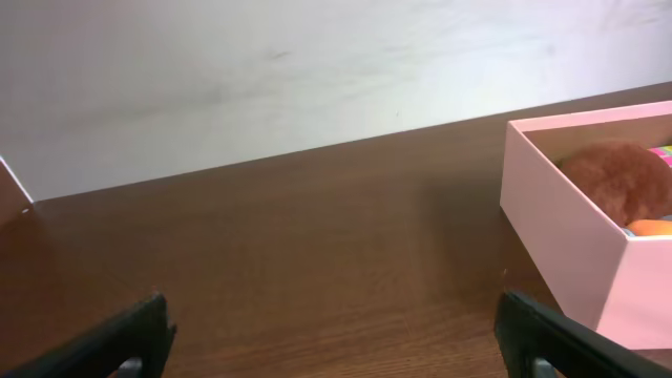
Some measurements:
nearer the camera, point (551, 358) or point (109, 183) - point (551, 358)
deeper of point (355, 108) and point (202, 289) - point (355, 108)
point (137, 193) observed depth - 58.9 cm
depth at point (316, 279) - 34.3 cm
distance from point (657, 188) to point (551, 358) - 30.5 cm
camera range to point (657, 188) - 28.0 cm
